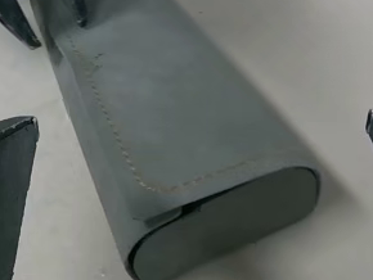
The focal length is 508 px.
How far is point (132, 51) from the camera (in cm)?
16.7
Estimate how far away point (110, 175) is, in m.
0.131
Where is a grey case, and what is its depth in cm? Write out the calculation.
Pixel: (165, 117)
Endpoints: (78, 137), (244, 77)
Span in the image = √((244 − 78)² + (137 − 77)²) = 177 px
Real span ≈ 5.2 cm
Depth = focal length × real span ÷ span in the image = 508 × 5.2 ÷ 177 = 14.9 cm
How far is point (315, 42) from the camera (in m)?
0.197
